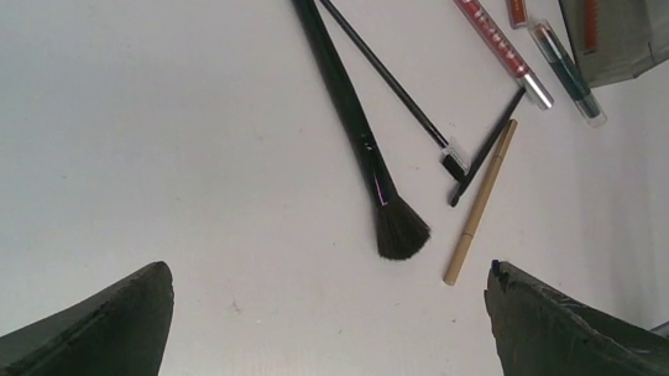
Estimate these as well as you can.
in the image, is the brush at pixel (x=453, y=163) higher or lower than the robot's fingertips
higher

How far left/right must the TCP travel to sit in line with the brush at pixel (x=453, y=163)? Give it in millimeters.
right 89 millimeters

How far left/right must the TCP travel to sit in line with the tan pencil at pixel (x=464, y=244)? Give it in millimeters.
right 97 millimeters

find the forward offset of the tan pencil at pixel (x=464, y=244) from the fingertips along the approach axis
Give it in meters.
0.146 meters

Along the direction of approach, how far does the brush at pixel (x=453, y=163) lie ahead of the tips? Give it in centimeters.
19.0 centimeters

